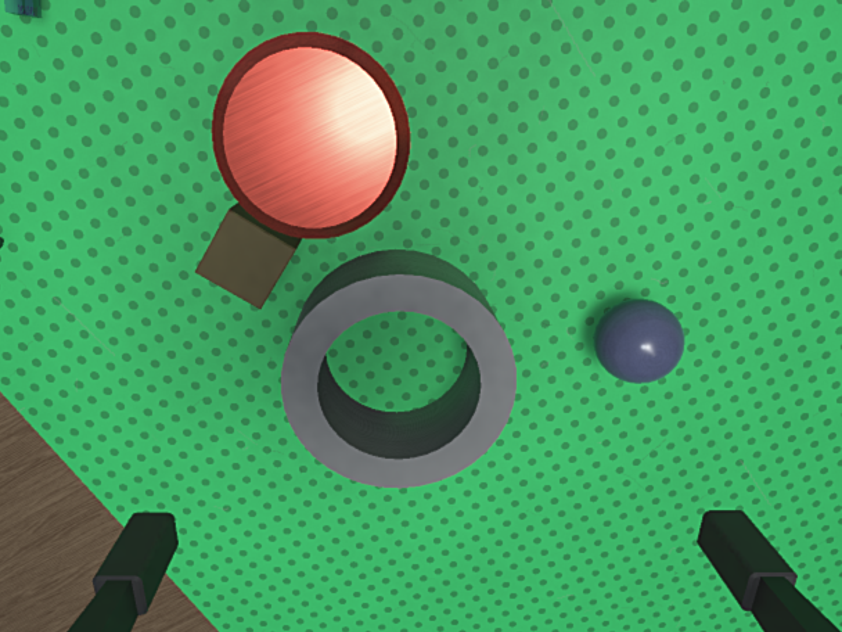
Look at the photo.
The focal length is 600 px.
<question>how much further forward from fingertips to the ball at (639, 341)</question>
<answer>16.3 centimetres or so.</answer>
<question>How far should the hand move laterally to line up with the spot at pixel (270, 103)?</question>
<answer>About 4.0 centimetres left.</answer>
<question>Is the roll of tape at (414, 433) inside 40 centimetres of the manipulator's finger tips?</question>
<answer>Yes</answer>
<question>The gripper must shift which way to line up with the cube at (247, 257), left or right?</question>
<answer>For the cube at (247, 257), it's left.</answer>
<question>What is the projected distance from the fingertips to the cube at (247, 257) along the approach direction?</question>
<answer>Approx. 16.6 centimetres.</answer>
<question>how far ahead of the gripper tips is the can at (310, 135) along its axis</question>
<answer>6.7 centimetres.</answer>
